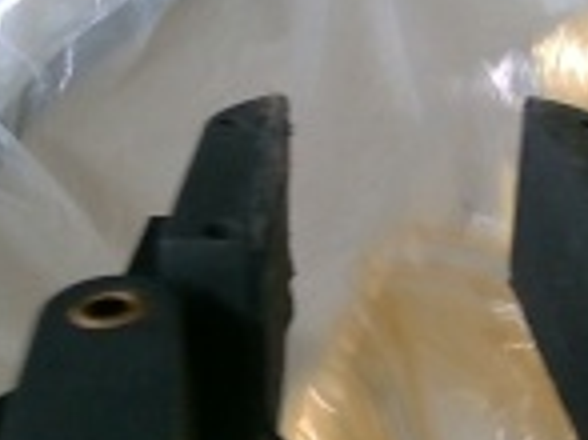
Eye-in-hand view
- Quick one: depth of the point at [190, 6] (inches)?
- Roughly 6.5 in
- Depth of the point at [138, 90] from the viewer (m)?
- Roughly 0.169 m
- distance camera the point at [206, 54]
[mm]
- Roughly 175 mm
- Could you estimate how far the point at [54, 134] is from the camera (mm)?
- Roughly 157 mm
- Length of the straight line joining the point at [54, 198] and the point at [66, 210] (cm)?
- Roughly 0.4 cm
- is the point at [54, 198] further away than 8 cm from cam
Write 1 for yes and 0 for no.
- 1
